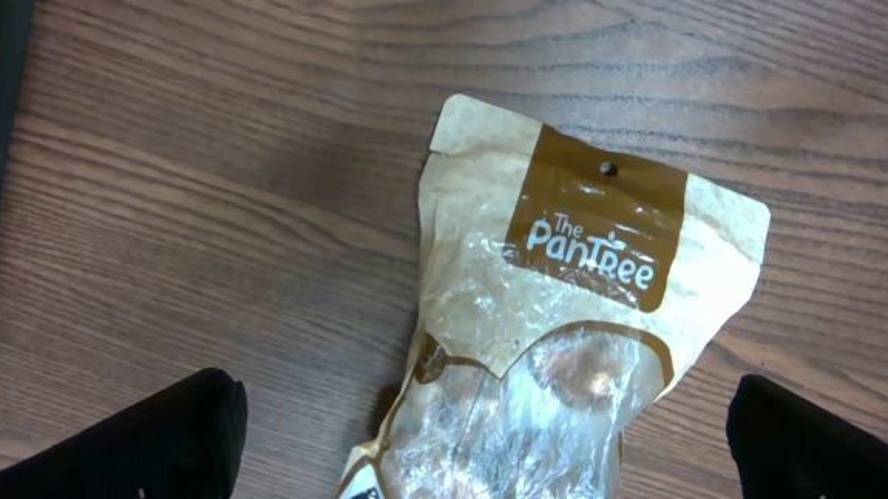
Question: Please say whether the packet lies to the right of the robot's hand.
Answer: Yes

